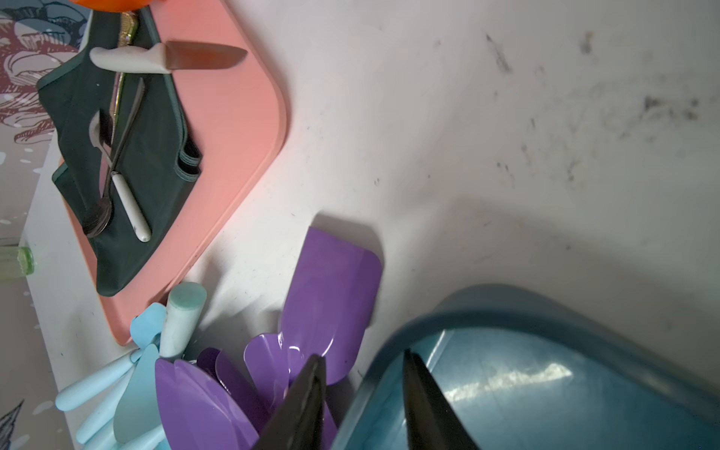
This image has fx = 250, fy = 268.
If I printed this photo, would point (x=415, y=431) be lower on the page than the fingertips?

Yes.

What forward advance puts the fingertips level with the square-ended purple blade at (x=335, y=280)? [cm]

5.6 centimetres more.

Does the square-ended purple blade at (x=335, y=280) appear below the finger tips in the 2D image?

No.

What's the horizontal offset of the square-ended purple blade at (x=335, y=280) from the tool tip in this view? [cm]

My estimate is 1.6 centimetres left.

